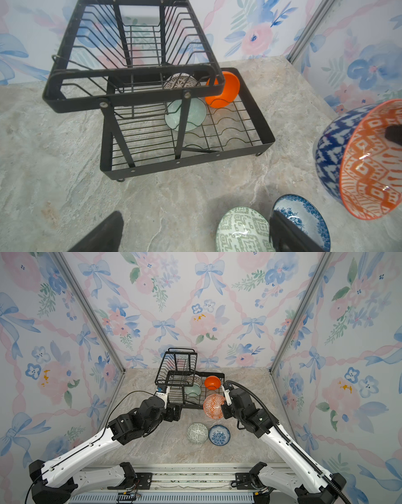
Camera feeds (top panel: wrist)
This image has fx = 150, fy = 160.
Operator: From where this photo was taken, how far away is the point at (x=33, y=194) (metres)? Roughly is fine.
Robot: 0.31 metres
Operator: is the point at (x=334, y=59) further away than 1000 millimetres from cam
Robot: no
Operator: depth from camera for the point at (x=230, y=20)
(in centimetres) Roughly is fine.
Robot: 55 centimetres
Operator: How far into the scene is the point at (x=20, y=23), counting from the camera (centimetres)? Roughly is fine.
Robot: 37 centimetres
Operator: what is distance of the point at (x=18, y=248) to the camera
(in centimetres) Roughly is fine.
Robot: 26 centimetres
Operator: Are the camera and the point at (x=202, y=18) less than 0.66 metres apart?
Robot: yes
